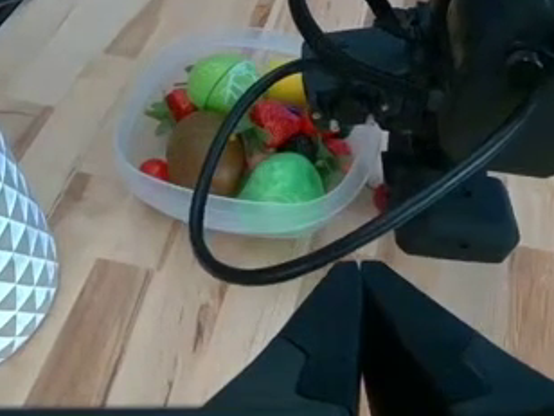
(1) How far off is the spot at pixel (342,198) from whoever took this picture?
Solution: I'd say 37.6 cm.
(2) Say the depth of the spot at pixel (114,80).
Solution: 47.6 cm or so.
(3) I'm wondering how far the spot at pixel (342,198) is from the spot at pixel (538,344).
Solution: Just about 14.8 cm.
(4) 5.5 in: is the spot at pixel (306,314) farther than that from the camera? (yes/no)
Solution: No
